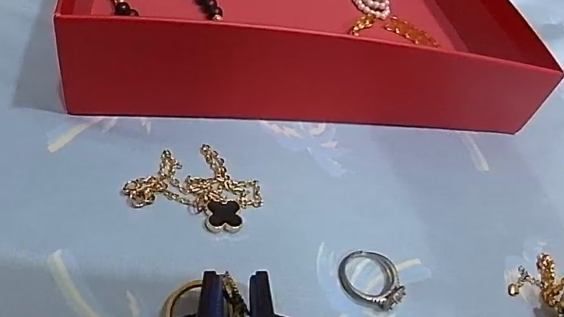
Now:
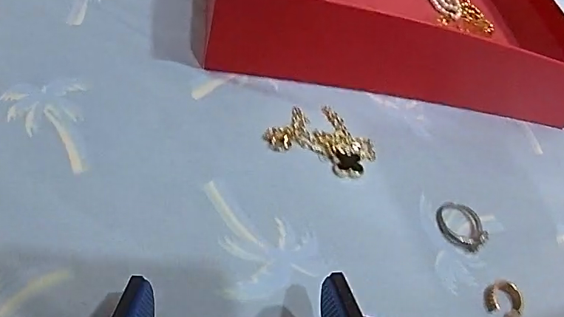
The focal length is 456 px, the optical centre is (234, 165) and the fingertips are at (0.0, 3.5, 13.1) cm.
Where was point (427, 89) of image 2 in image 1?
[340, 108]
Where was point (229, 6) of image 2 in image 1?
[83, 41]
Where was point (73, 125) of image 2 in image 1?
out of view
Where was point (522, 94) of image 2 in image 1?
[461, 100]
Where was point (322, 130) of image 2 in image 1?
[197, 175]
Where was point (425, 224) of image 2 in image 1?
[323, 282]
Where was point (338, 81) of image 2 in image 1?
[227, 111]
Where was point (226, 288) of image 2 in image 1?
out of view
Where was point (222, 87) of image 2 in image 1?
[83, 135]
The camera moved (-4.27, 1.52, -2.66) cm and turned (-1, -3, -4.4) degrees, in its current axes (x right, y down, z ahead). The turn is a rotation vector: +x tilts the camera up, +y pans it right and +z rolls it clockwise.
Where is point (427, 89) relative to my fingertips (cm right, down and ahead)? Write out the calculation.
In image 1: (340, 108)
Lens distortion: too large to triangulate
Depth by eye ≈ 21.4 cm
Right of the camera ≈ 9.8 cm
Down from the camera ≈ -3.8 cm
Offset = (right, down, depth) - fingertips = (9.8, -3.8, 21.4) - (0.0, 3.5, 13.1) = (9.8, -7.3, 8.3) cm
If I closed now, would that point be between the fingertips? no
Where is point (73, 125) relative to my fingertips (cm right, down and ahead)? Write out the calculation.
In image 1: out of view, so can't triangulate
Depth by eye ≈ 16.9 cm
Right of the camera ≈ -6.3 cm
Down from the camera ≈ -1.5 cm
Offset = (right, down, depth) - fingertips = (-6.3, -1.5, 16.9) - (0.0, 3.5, 13.1) = (-6.3, -5.0, 3.8) cm
If I closed now, would that point be between the fingertips? no
